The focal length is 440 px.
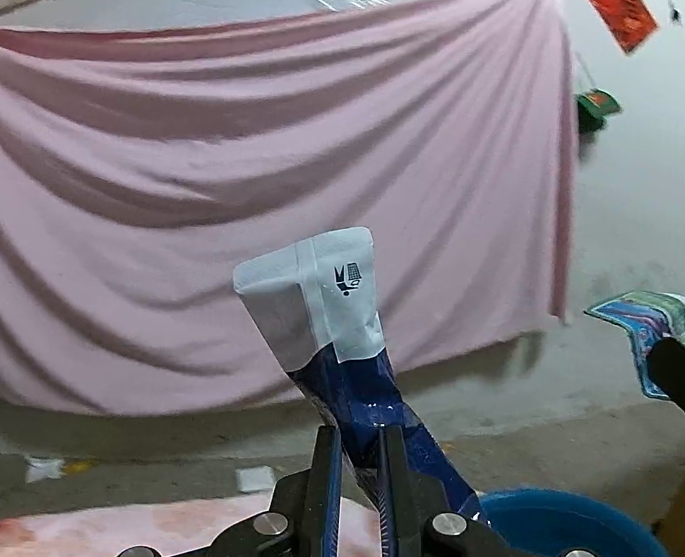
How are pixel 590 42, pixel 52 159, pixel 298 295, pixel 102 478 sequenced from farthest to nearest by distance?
pixel 590 42
pixel 102 478
pixel 52 159
pixel 298 295

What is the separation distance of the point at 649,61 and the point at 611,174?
1.803 feet

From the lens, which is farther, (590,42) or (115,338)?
(590,42)

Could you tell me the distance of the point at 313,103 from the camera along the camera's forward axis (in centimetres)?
98.0

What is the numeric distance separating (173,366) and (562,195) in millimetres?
1123

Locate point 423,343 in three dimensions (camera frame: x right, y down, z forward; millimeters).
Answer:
(210, 166, 1104)

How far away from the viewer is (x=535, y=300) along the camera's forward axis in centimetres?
113.6

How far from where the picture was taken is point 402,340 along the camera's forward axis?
3.590ft

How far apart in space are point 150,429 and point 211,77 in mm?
936

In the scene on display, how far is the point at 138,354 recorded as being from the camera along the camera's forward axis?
3.089ft

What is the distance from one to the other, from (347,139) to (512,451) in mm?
1035

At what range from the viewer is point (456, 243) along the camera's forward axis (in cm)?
108.7

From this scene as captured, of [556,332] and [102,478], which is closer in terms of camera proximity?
[102,478]

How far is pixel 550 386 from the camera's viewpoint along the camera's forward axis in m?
1.33

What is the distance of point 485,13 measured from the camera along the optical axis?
3.359 feet

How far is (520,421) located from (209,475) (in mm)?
1019

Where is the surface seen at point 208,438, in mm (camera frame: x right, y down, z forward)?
(-382, 443, 1126)

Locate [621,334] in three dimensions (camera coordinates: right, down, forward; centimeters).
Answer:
(103.3, 18.1, 135.9)

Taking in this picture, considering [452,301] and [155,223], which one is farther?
[452,301]

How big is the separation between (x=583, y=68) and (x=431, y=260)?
2.797 feet

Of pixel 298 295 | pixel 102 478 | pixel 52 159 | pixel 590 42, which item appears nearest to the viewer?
pixel 298 295

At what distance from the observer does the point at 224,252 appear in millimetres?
1002

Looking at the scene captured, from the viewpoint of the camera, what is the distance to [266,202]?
1004 mm
